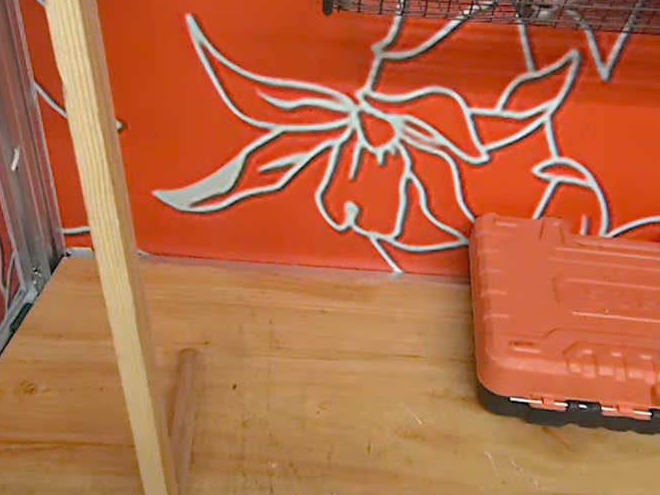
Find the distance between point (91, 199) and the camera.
about 27.8 centimeters
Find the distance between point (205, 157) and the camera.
about 61.9 centimeters
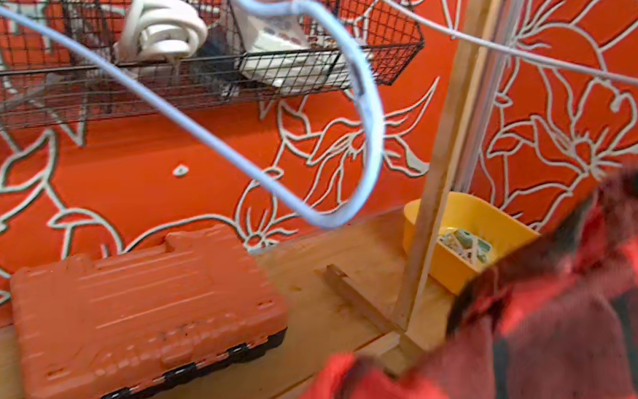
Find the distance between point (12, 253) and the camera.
about 53.5 centimeters
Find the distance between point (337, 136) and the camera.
about 77.6 centimeters
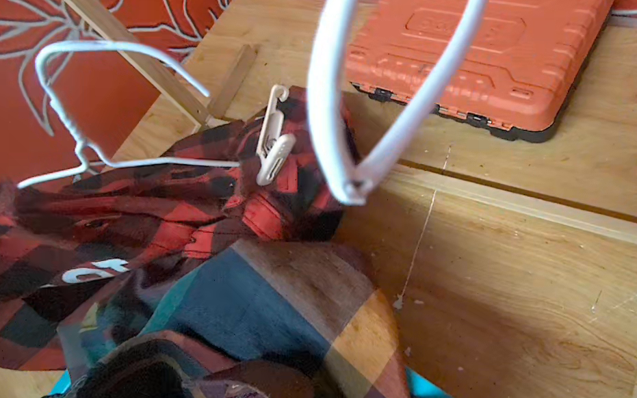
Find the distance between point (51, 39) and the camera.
about 74.2 centimeters
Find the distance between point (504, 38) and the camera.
about 45.6 centimeters
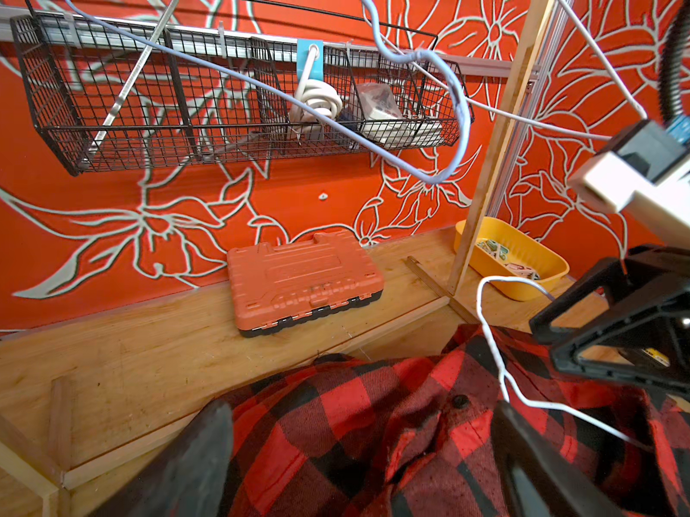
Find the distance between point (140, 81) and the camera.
about 41.3 centimeters
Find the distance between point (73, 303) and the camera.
about 52.9 centimeters
